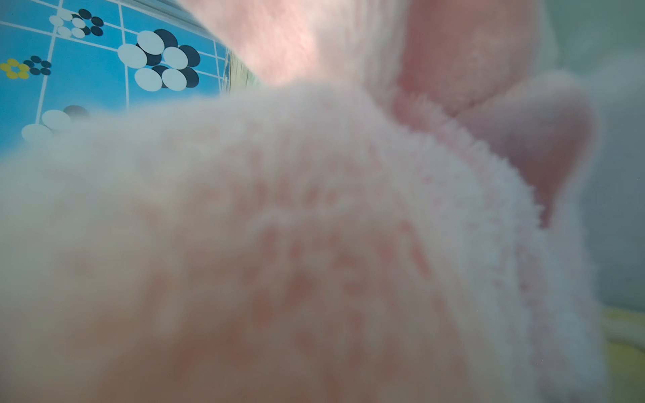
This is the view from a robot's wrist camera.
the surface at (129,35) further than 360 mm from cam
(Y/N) Y
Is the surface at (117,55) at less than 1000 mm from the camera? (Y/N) Y
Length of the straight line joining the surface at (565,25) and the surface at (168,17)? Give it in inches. 28.0 in
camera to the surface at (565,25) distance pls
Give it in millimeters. 56 mm
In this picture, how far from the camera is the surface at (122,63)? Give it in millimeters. 477 mm
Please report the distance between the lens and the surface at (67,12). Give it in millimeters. 421 mm
